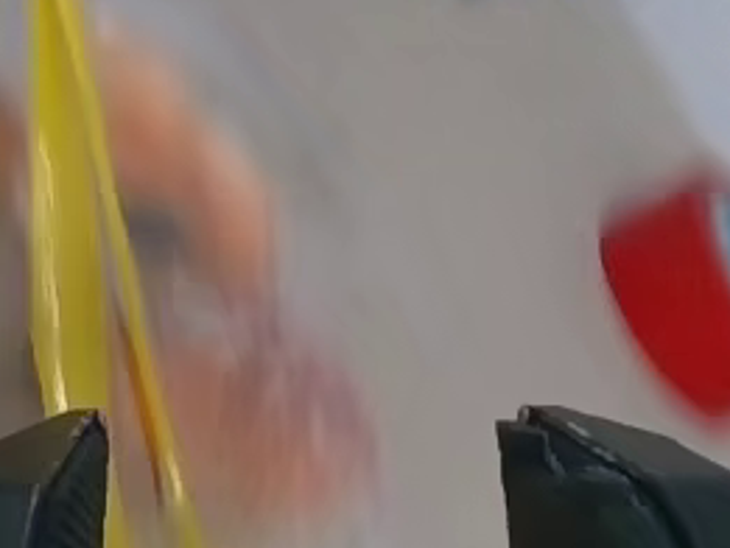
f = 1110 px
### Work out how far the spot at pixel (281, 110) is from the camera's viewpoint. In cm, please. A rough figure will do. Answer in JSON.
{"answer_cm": 35}

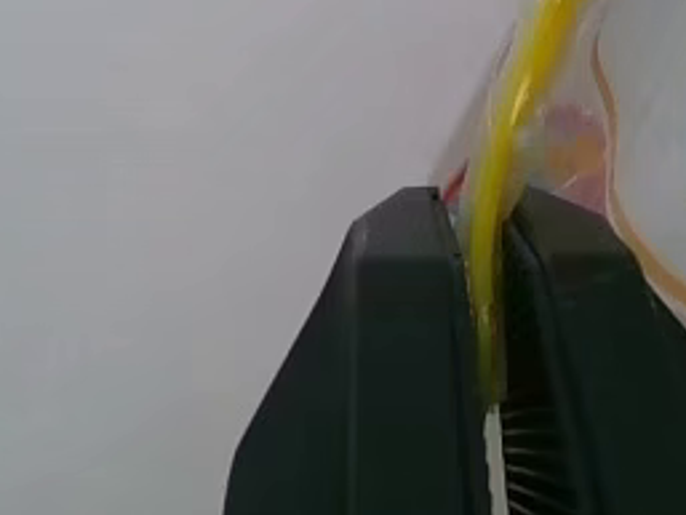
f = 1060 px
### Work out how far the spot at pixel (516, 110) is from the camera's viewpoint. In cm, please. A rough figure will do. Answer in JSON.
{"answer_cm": 9}

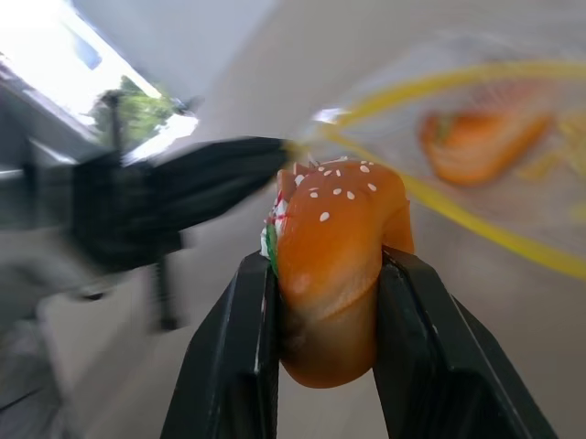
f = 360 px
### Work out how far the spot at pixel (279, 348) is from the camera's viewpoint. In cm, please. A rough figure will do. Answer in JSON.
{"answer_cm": 7}

